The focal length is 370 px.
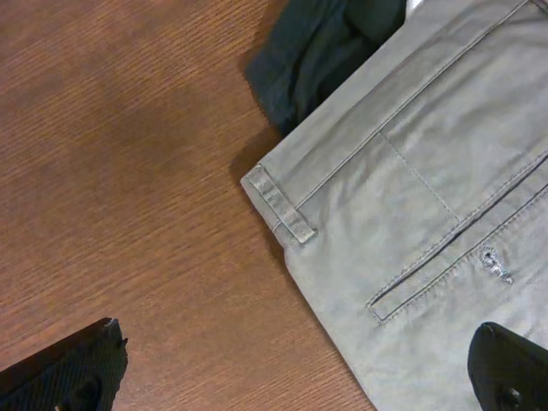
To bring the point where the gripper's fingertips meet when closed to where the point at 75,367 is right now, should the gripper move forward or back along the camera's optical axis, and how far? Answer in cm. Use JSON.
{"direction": "back", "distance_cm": 1.8}

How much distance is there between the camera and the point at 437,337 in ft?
0.66

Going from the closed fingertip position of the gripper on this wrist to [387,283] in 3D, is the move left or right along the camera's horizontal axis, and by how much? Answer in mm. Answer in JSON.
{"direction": "right", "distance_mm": 59}

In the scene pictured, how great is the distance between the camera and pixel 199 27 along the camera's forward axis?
23.6 centimetres

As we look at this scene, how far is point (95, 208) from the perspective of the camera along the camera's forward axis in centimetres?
24.0

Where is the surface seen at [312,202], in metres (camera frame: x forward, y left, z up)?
(0.211, -0.022, 0.002)

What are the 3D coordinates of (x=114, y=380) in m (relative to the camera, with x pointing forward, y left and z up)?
(0.093, 0.039, -0.043)

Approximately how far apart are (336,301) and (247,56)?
0.16 m

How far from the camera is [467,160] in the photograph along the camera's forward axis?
0.639 feet

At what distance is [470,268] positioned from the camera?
7.76 inches

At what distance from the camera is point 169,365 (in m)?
0.24

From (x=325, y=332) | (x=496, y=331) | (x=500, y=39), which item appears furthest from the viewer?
(x=325, y=332)

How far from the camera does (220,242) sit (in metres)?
0.23

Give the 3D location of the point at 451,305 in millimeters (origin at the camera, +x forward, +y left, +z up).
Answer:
(200, -99, -56)

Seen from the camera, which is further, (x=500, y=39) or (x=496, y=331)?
(x=500, y=39)

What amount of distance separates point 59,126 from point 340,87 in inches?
6.96

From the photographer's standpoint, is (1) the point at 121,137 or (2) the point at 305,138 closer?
(2) the point at 305,138

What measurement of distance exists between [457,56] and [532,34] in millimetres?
42

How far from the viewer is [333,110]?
0.21 m

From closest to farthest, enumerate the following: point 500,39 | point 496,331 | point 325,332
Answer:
point 496,331 → point 500,39 → point 325,332

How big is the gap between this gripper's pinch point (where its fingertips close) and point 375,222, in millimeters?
124

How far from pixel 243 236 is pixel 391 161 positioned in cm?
10.0

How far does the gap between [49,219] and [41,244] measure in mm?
17

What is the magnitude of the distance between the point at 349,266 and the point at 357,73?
0.11 m

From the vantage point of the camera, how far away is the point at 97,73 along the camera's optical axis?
24.0cm

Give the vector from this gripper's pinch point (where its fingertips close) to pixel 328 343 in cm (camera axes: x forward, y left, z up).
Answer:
(13.6, -2.9, -5.2)
